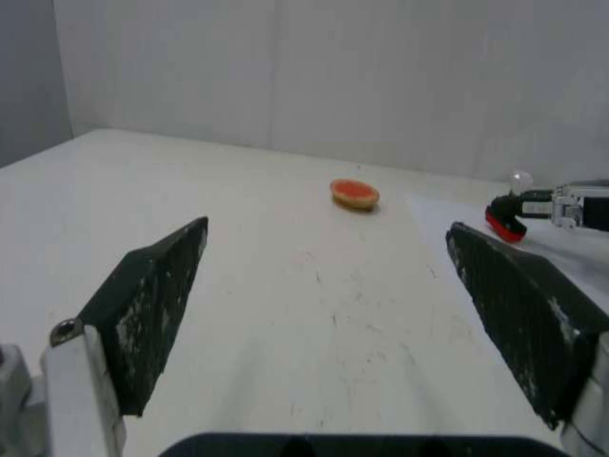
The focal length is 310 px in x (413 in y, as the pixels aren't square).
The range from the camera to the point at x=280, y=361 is 9.8 in.
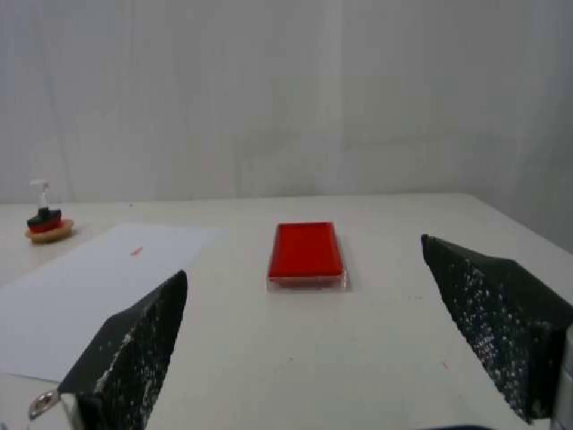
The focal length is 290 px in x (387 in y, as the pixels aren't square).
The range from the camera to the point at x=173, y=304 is 4.3 in.
